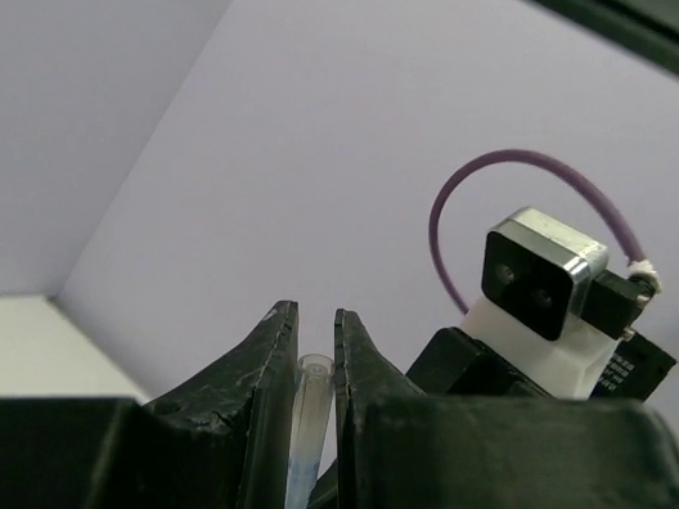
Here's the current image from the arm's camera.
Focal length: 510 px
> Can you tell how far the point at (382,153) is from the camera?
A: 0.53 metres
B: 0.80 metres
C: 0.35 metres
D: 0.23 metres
B
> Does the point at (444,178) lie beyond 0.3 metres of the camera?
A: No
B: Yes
B
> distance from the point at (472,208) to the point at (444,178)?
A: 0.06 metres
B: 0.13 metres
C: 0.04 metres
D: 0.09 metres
A
